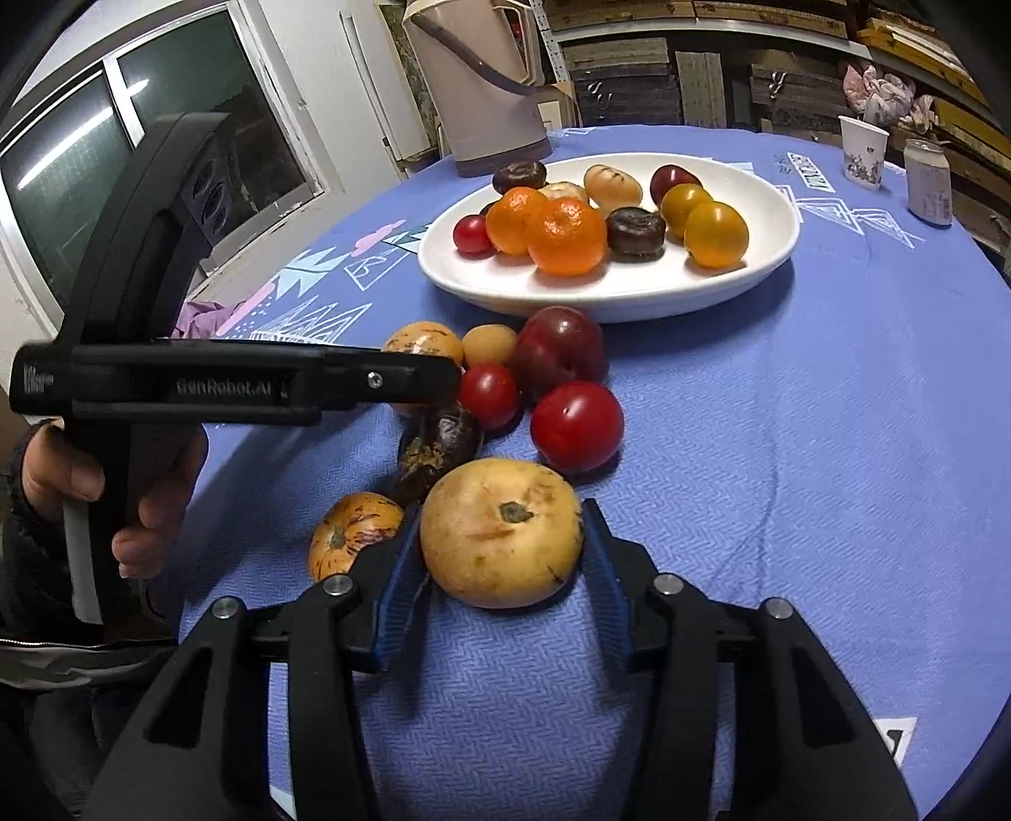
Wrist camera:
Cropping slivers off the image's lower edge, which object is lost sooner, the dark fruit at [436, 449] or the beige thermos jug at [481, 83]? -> the dark fruit
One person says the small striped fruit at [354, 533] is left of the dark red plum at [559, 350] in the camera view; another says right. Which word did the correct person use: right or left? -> left
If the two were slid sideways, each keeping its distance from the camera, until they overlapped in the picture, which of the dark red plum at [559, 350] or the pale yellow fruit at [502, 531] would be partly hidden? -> the dark red plum
